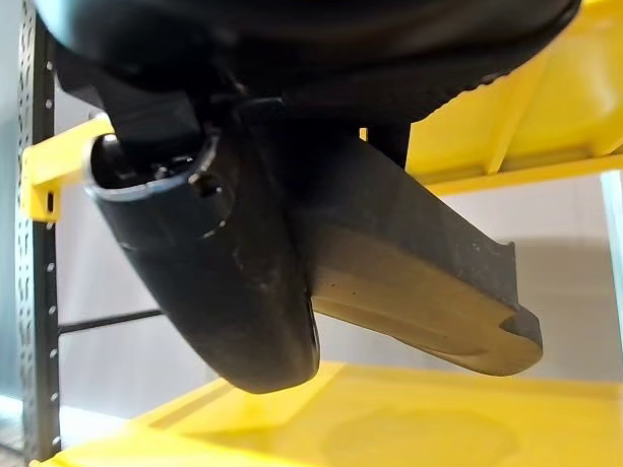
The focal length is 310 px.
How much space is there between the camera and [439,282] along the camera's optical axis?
4.07 inches

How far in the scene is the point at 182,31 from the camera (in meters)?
0.047

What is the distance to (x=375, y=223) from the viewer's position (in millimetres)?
89

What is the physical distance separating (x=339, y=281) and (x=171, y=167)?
58 millimetres

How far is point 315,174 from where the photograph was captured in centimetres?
8.4

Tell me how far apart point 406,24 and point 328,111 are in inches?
0.86

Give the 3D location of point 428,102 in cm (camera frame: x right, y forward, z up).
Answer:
(2.4, 6.5, 2.7)

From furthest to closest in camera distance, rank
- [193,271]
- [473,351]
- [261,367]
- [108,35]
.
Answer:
[473,351], [261,367], [193,271], [108,35]

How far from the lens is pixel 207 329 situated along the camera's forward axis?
7.8 cm

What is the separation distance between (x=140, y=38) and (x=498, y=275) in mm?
133

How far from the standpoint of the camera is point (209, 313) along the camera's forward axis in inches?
2.97

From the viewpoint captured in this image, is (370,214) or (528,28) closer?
(528,28)

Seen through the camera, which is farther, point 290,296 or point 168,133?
point 290,296

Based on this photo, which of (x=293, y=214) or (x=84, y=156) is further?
(x=293, y=214)

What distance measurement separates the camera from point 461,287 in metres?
0.108

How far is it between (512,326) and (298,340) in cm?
9.7

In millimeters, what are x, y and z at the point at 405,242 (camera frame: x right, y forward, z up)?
(28, 93, -3)

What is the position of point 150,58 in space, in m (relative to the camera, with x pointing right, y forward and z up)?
(-0.026, 0.051, 0.029)

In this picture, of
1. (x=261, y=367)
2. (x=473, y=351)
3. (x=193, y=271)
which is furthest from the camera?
(x=473, y=351)

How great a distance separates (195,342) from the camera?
3.21 inches

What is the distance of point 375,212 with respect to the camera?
0.090 m

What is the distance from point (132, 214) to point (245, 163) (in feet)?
0.083
